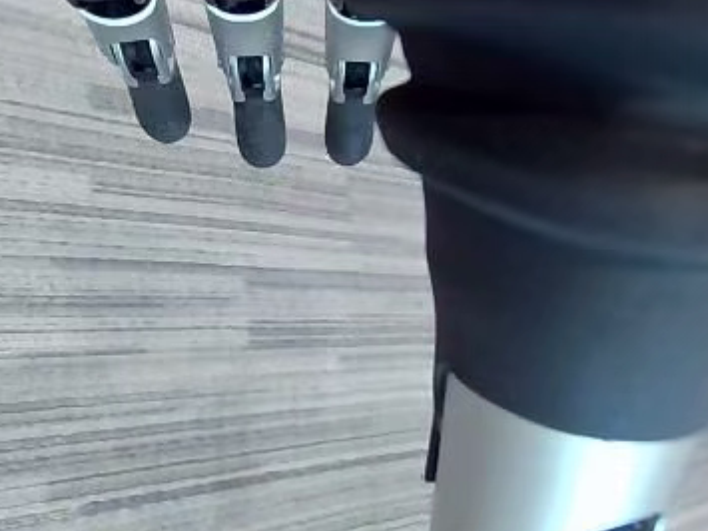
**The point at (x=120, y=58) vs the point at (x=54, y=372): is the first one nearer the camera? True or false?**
true

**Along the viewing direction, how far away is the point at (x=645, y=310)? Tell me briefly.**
Looks like 6.9 cm.

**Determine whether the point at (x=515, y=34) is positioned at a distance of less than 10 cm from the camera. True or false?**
true

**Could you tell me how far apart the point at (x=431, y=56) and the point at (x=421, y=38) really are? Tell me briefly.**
0.2 cm or so.

